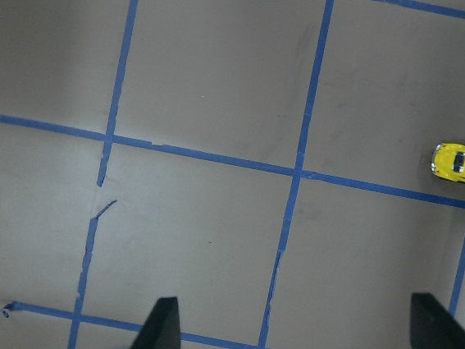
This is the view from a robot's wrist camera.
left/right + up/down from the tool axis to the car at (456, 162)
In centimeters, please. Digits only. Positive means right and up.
(+22.5, +3.4)
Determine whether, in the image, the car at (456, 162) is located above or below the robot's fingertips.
above
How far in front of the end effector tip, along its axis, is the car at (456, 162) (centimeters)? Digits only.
31.2
